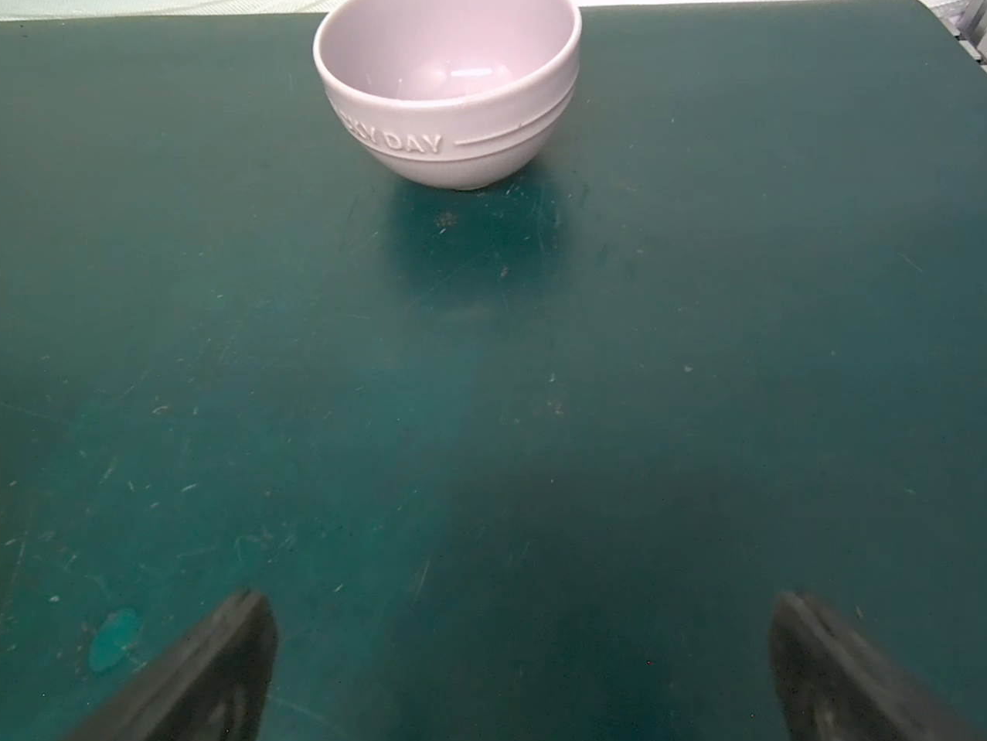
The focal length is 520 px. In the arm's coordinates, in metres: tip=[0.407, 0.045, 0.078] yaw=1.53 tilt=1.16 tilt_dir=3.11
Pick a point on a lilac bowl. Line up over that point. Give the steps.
Lilac bowl: pixel (446, 56)
Where the gripper would land: (514, 685)
Gap right in the picture ≈ -0.034 m
Gap up in the picture ≈ 0.256 m
Picture right, in the arm's axes = (cos(yaw), sin(yaw)) = (cos(1.53), sin(1.53)) = (0.041, 0.999)
Picture up, in the arm's axes = (-sin(yaw), cos(yaw)) = (-0.999, 0.041)
Move = gap right · picture right + gap up · picture up = -0.034 · (0.041, 0.999) + 0.256 · (-0.999, 0.041) = (-0.257, -0.023) m
New position = tip + move = (0.407, 0.045) + (-0.257, -0.023) = (0.150, 0.022) m
Distance to move = √((-0.257)² + (-0.023)²) = 0.258 m
Lined up before the move (within 0.02 m)? 0.258 ≥ 0.02, so no
